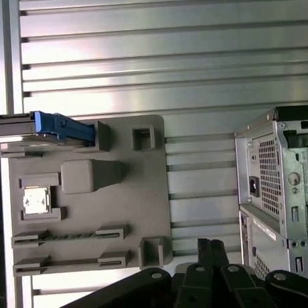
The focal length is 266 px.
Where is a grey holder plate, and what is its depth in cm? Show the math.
Pixel: (148, 188)
Opposite edges: (11, 199), (167, 190)
Apparent size = √((167 - 11)² + (199 - 190)²) = 156 px
True size ≈ 21.3 cm
Distance = focal length × true size / apparent size = 266 × 21.3 / 156 = 36.3 cm
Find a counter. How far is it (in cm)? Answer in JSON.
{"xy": [174, 54], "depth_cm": 37.4}
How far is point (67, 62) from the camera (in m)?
0.37
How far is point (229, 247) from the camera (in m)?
0.37
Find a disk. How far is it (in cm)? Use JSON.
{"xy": [48, 124], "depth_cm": 21.3}
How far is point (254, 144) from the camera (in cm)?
32.2
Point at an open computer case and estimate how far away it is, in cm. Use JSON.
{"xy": [259, 160], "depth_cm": 30.5}
